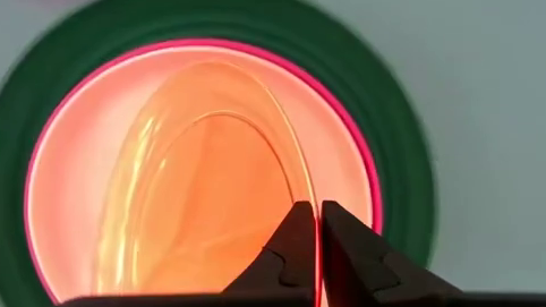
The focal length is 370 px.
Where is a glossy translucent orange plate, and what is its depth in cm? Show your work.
Position in the image: (230, 189)
Endpoints: (28, 234), (329, 107)
Apparent span = √((329 - 28)² + (234 - 107)²) = 327 px
True span ≈ 18.2 cm
Distance from the camera = focal length · true span / apparent span = 370 · 18.2 / 327 = 20.6 cm
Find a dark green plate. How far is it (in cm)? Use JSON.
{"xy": [187, 7], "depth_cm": 19.4}
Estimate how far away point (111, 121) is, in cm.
20.4
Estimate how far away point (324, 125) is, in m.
0.202
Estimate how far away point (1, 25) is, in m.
0.223
